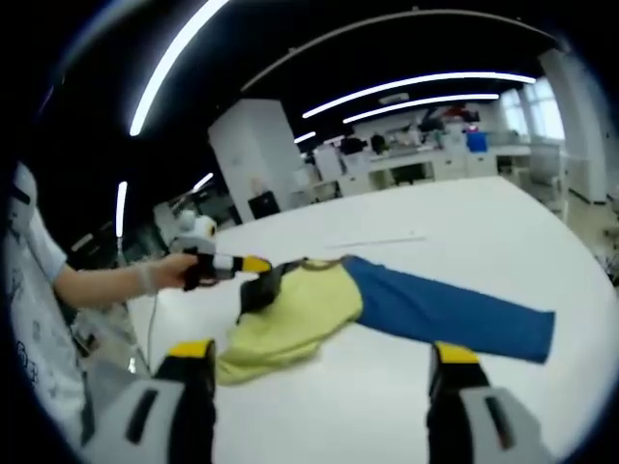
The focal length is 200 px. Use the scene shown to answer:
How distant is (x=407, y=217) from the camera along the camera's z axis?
61.2 centimetres

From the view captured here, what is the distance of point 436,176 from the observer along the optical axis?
1.91 meters

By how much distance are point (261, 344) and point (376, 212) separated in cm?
64.3

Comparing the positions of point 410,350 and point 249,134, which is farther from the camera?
point 249,134

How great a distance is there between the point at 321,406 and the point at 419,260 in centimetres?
33.2

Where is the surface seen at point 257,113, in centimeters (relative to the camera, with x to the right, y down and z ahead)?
(-95.9, -213.9, 254.4)

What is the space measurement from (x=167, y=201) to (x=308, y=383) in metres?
6.45

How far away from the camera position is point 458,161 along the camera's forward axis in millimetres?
1694

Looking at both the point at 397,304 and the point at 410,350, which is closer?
the point at 410,350

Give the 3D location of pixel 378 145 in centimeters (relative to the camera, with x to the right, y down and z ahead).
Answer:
(156.0, -274.1, 464.7)

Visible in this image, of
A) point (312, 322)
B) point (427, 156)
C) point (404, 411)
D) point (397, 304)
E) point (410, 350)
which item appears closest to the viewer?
point (404, 411)

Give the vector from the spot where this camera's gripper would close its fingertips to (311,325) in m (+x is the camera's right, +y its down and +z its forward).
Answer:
(-0.023, 0.071, 0.196)

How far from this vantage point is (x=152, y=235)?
4.26 m

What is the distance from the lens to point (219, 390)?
24.2 cm

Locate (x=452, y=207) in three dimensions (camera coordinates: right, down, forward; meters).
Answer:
(0.445, -0.143, 0.563)

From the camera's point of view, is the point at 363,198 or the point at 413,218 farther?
the point at 363,198

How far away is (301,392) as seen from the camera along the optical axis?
0.711ft

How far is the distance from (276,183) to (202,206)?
141.13 inches

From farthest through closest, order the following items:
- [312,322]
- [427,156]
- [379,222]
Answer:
[427,156], [379,222], [312,322]

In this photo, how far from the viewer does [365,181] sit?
90.71 inches

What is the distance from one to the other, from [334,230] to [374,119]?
6.13 metres

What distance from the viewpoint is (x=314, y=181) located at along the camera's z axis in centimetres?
273.3

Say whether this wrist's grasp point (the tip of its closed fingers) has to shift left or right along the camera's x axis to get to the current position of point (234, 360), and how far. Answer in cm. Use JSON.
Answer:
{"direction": "left", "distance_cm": 14.3}

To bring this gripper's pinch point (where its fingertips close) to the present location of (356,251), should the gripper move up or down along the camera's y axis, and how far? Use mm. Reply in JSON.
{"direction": "up", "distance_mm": 50}

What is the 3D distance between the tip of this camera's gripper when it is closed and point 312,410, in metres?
0.15

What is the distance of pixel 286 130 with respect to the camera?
3097 mm

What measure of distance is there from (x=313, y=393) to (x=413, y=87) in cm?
677.8
